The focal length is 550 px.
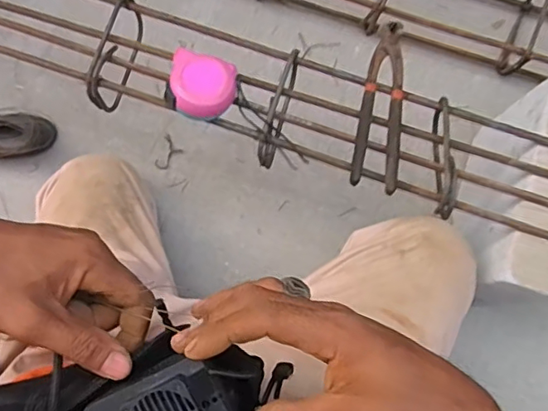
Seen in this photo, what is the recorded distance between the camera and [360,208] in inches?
34.59

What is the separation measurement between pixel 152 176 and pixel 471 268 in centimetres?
46.6

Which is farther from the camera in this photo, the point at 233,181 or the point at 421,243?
the point at 233,181

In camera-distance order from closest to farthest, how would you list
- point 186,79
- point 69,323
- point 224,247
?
point 69,323, point 186,79, point 224,247

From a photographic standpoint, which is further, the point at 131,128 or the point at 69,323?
the point at 131,128

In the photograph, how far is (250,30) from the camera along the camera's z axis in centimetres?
92.6

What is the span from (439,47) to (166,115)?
0.47m

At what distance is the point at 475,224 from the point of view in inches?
31.67

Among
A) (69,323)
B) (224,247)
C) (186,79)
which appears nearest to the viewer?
(69,323)

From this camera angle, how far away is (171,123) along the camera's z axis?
0.87 meters

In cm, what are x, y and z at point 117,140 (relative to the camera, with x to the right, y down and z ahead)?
(-25.3, -10.4, 85.6)

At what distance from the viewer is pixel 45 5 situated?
2.889ft

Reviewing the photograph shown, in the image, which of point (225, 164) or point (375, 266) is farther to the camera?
point (225, 164)

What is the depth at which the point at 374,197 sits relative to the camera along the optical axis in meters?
0.89

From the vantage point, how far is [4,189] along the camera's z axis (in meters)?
0.81

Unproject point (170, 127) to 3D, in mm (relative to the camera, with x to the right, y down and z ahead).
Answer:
(-169, -125, 867)

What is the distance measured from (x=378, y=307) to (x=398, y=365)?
28.3 centimetres

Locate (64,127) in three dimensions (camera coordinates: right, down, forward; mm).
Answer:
(-341, -127, 853)

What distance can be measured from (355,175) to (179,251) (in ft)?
1.05

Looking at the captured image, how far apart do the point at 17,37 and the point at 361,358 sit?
835mm

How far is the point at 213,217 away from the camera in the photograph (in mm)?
851

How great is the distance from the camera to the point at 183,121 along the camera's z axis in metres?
0.87

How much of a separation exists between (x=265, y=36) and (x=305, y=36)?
0.07 m
